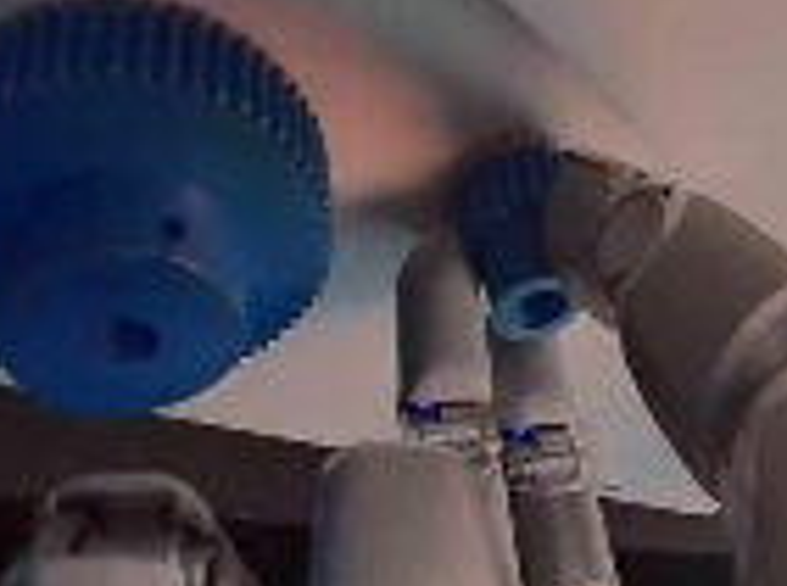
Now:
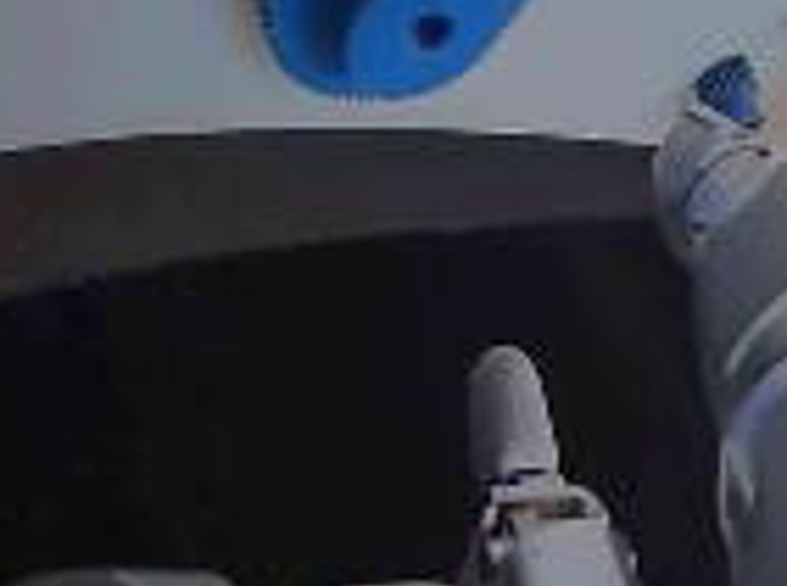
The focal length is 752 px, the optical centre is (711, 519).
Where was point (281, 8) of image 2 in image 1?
out of view
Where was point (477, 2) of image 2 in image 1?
[198, 317]
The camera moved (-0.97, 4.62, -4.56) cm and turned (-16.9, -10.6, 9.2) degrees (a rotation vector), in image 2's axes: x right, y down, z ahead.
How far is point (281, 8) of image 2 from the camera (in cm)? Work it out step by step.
Same point in image 1: out of view, so can't triangulate
Estimated depth ≈ 11.6 cm
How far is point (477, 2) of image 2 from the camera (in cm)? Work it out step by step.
Same point in image 1: (198, 317)
Lens distortion: too large to triangulate
Estimated depth ≈ 13.5 cm
